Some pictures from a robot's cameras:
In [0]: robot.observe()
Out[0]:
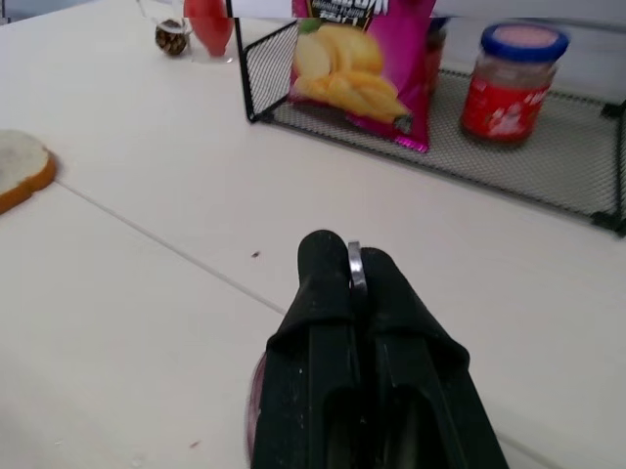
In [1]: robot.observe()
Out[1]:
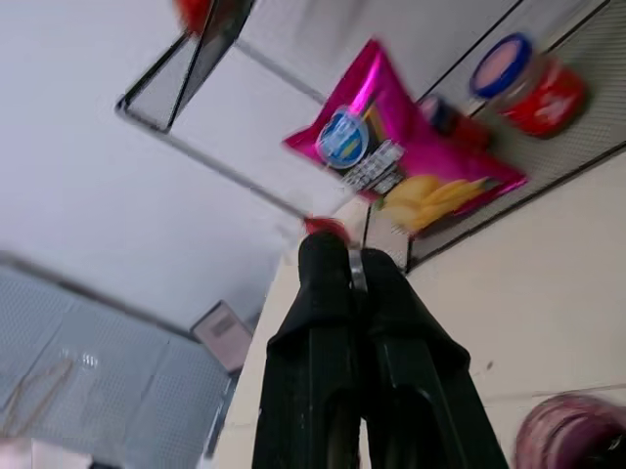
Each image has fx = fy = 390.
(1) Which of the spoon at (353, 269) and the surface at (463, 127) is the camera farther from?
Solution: surface at (463, 127)
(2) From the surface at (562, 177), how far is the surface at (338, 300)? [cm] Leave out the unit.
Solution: 31.7
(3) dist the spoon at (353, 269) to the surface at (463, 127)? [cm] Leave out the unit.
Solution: 36.4
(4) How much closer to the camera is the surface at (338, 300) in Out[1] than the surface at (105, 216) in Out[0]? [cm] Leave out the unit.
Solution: 19.3
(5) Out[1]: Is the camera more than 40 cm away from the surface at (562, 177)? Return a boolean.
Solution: false
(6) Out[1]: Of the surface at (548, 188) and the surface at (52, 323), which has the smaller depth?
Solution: surface at (548, 188)
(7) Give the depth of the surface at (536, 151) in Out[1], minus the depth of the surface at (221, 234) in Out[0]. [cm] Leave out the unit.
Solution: 10.0
